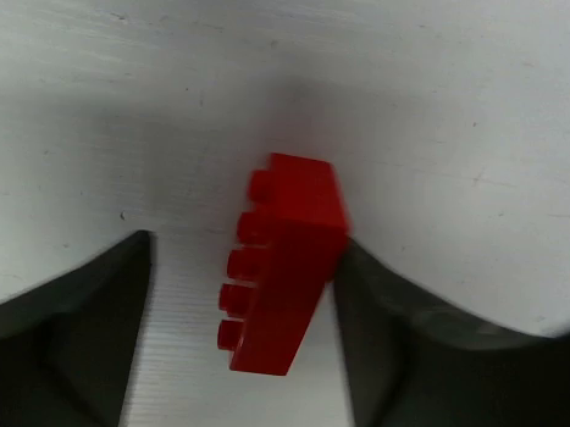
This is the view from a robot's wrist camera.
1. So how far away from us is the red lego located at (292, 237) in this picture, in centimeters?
12.0 centimeters
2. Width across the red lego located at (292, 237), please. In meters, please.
0.028 meters
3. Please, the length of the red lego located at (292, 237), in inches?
2.7 inches
